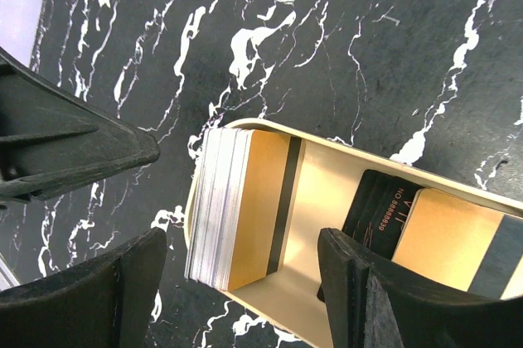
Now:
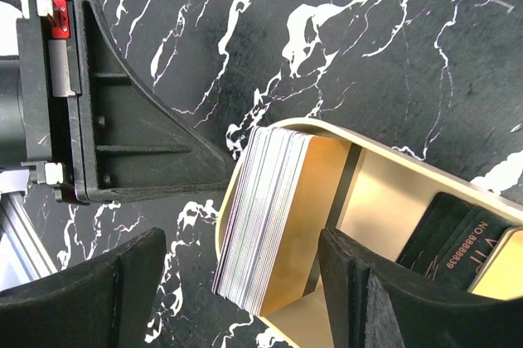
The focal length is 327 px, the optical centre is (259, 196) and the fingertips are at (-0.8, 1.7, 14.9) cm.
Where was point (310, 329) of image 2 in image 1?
[280, 304]
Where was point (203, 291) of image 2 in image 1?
[180, 292]
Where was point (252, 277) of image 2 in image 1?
[218, 256]
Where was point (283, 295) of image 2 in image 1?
[248, 272]
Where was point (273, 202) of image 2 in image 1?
[228, 189]
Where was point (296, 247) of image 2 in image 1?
[254, 230]
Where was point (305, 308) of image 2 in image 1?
[272, 286]
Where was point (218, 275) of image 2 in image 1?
[189, 260]
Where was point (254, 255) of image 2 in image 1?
[218, 236]
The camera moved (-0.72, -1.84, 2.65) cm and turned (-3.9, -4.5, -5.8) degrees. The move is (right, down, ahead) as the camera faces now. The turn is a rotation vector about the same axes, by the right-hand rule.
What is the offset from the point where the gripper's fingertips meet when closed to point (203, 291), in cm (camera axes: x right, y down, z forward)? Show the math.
Match in image 1: (180, 292)
Lens distortion: small
With the camera's turn undone = (180, 292) rotated by (3.9, 4.5, 5.8) degrees = (200, 260)
Disparity in y = 260 - 291 = -31 px
Pixels from centre = 260 - 196 = 64 px
Depth = (focal length * move down - pixels from centre * move ahead) / disparity = (327 * (-1.84) - 64 * 2.65) / (-31) = (-601.68 - 169.6) / (-31) = -771.28 / (-31) = 24.9 cm
Right of the camera = (x - centre x) * depth / focal length = (203 - 259) * 24.9 / 327 = -4.3 cm
Down from the camera = (y - centre y) * depth / focal length = (291 - 196) * 24.9 / 327 = 7.2 cm
Offset = (right, down, depth) - fingertips = (-4.3, 7.2, 24.9) - (-0.8, 1.7, 14.9) = (-3.5, 5.5, 10.0) cm
Between the fingers? no
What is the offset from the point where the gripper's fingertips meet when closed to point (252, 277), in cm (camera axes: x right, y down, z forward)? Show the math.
Match in image 1: (218, 256)
Lens distortion: small
With the camera's turn undone = (218, 256) rotated by (3.9, 4.5, 5.8) degrees = (239, 230)
Disparity in y = 230 - 277 = -47 px
Pixels from centre = 230 - 196 = 34 px
Depth = (focal length * move down - pixels from centre * move ahead) / disparity = (327 * (-1.84) - 34 * 2.65) / (-47) = (-601.68 - 90.1) / (-47) = -691.78 / (-47) = 14.7 cm
Right of the camera = (x - centre x) * depth / focal length = (252 - 259) * 14.7 / 327 = -0.3 cm
Down from the camera = (y - centre y) * depth / focal length = (277 - 196) * 14.7 / 327 = 3.6 cm
Offset = (right, down, depth) - fingertips = (-0.3, 3.6, 14.7) - (-0.8, 1.7, 14.9) = (0.5, 1.9, -0.2) cm
Between the fingers? maybe
